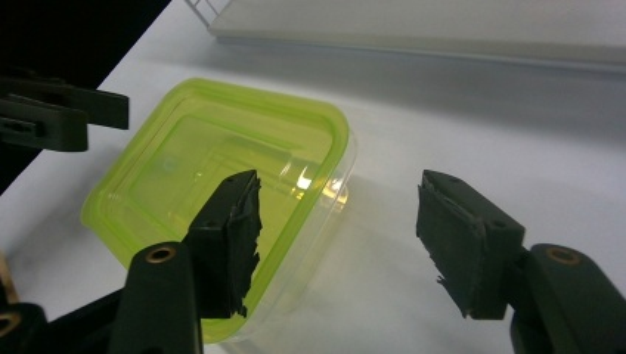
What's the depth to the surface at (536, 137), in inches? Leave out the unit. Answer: 5.7
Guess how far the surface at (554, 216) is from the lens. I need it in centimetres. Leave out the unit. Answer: 12.8
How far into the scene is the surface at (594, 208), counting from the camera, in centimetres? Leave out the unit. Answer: 12.4
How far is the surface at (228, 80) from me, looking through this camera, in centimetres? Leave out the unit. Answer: 28.5
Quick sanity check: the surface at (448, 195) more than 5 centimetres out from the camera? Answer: yep
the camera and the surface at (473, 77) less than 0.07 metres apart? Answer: nope
